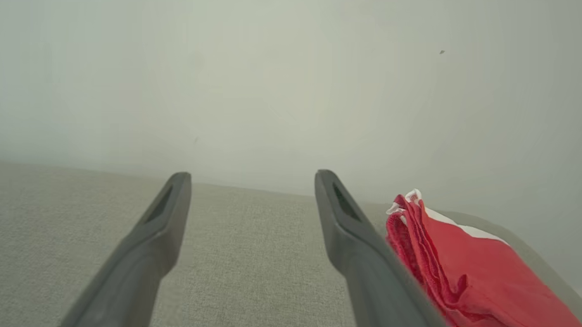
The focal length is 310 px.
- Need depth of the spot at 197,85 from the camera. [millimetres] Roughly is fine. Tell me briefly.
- 505 mm.
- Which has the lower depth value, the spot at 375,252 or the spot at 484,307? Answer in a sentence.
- The spot at 375,252 is closer to the camera.
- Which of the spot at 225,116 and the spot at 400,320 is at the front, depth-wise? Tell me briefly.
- The spot at 400,320.
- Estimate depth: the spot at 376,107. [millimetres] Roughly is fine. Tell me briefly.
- Roughly 526 mm from the viewpoint.
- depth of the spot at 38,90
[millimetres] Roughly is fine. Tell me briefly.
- Around 507 mm.
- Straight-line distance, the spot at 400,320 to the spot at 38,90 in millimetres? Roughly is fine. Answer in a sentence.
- I'd say 668 mm.
